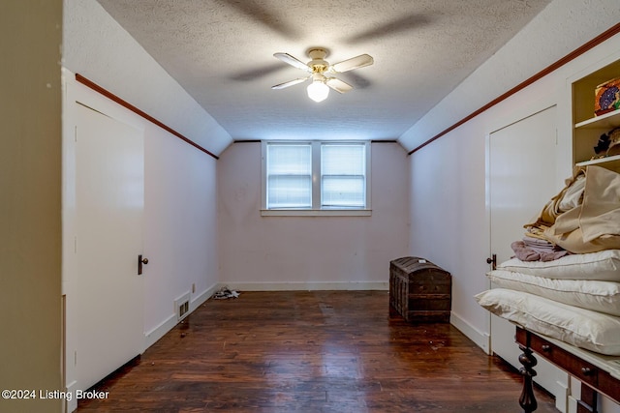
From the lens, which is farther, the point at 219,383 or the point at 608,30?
the point at 219,383

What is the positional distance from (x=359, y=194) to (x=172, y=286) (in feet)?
11.0

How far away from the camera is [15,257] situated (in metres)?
0.38

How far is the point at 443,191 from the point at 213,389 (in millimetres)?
3385

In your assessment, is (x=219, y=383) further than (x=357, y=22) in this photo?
Yes

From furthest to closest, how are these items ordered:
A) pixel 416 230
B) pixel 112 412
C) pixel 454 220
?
pixel 416 230, pixel 454 220, pixel 112 412

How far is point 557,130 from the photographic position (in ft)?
6.67

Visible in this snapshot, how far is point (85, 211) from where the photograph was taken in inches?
84.4

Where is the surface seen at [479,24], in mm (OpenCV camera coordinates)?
(1120, -1207, 1984)

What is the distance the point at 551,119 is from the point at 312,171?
3589 millimetres

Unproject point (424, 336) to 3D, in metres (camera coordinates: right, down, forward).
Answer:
(1.27, 1.44, 3.32)

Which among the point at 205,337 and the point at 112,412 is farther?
the point at 205,337

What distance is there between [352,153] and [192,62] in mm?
3390

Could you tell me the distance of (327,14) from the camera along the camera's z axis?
188 centimetres

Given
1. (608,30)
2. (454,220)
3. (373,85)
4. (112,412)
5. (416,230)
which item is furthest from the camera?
(416,230)

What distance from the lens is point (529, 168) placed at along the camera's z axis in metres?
2.38

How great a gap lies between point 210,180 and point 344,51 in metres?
3.31

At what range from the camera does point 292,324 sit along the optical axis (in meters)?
3.65

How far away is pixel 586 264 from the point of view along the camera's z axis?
1206 mm

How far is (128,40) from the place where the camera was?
211cm

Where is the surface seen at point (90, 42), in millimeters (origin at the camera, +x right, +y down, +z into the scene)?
(-1401, -1052, 1912)

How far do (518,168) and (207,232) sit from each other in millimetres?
4135

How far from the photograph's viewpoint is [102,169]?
2.31 meters
